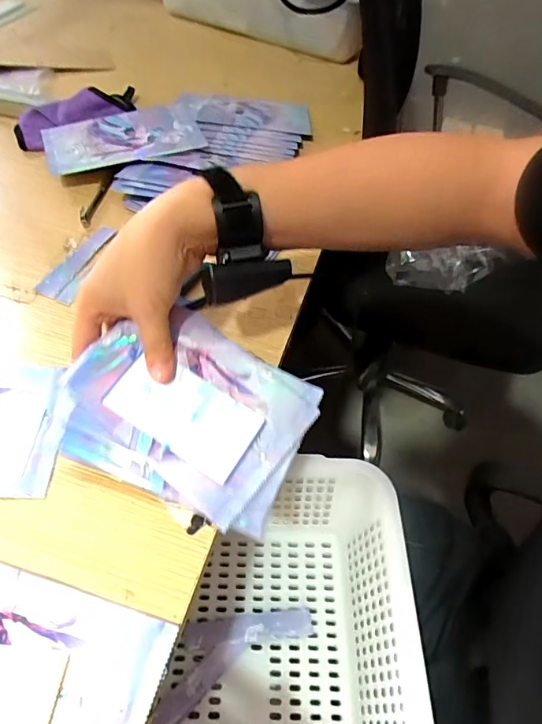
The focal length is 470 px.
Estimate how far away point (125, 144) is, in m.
0.609
